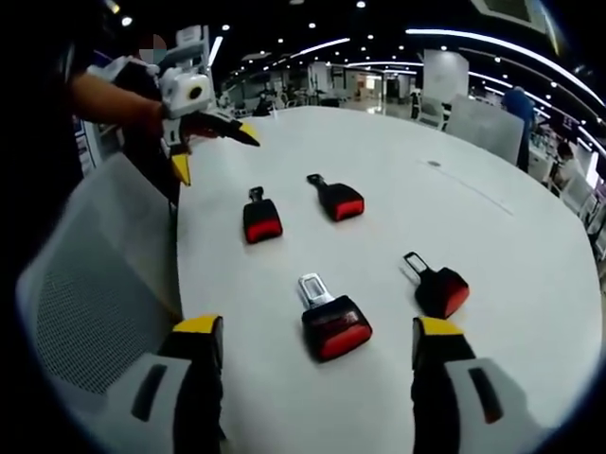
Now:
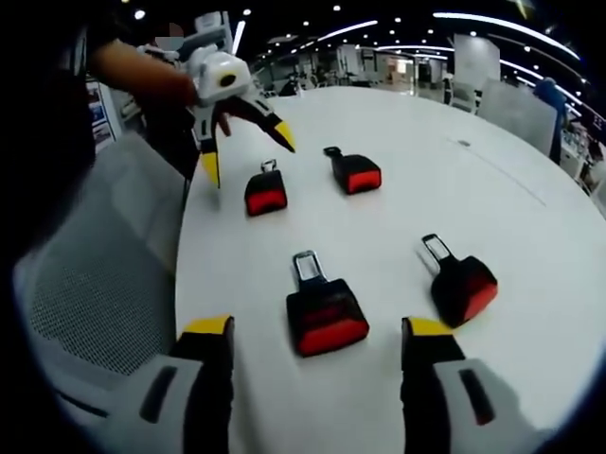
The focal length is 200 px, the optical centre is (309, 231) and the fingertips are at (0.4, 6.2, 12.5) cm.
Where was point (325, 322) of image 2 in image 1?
[337, 331]
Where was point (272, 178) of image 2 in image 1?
[265, 207]
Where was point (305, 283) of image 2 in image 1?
[313, 301]
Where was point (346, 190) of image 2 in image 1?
[333, 217]
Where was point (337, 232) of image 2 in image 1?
[330, 255]
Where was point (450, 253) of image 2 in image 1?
[427, 267]
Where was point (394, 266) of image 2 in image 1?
[381, 280]
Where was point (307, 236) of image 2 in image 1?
[303, 260]
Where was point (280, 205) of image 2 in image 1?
[276, 233]
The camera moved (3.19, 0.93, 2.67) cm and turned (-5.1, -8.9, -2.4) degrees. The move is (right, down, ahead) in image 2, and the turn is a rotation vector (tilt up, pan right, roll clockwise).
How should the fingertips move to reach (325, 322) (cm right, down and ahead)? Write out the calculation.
Same point in image 1: (337, 331)
Lens distortion: small
With the camera's turn undone = (337, 331) rotated by (5.1, 8.9, 2.4) degrees = (364, 314)
Parallax in x = 364 − 325 = 39 px
Pixels from centre = 364 − 309 = 55 px
Depth = (focal length × move right − pixels from centre × move ahead) ÷ parallax = (200 × 3.19 − 55 × 2.67) ÷ 39 = (638 − 146.85) ÷ 39 = 491.15 ÷ 39 = 12.6 cm
Right of the camera ≈ 1.1 cm
Down from the camera ≈ 6.2 cm
Offset = (right, down, depth) − fingertips = (1.1, 6.2, 12.6) − (0.4, 6.2, 12.5) = (0.7, 0.0, 0.1) cm
Between the fingers? yes
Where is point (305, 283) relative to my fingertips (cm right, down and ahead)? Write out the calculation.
Same point in image 1: (313, 301)
Lens distortion: small
With the camera's turn undone = (313, 301) rotated by (5.1, 8.9, 2.4) degrees = (341, 283)
Parallax in x = 341 − 305 = 36 px
Pixels from centre = 341 − 309 = 32 px
Depth = (focal length × move right − pixels from centre × move ahead) ÷ parallax = (200 × 3.19 − 32 × 2.67) ÷ 36 = (638 − 85.44) ÷ 36 = 552.56 ÷ 36 = 15.3 cm
Right of the camera = (x − centre x) × depth ÷ focal length = (305 − 309) × 15.3 ÷ 200 = -0.3 cm
Down from the camera = (y − centre y) × depth ÷ focal length = (283 − 231) × 15.3 ÷ 200 = 4.0 cm
Offset = (right, down, depth) − fingertips = (-0.3, 4.0, 15.3) − (0.4, 6.2, 12.5) = (-0.7, -2.2, 2.8) cm
Between the fingers? no
